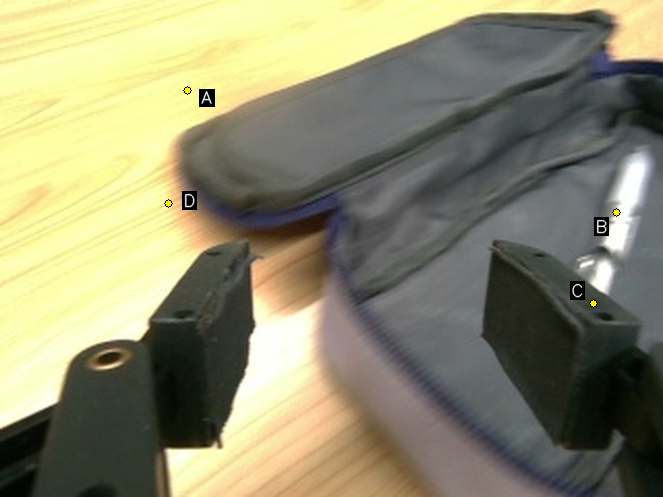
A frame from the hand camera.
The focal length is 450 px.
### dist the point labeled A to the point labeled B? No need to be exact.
22 centimeters

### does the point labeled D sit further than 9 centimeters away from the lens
yes

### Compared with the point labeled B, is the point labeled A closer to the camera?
no

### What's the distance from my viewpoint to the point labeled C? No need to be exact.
7 centimeters

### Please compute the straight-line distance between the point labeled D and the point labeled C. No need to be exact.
17 centimeters

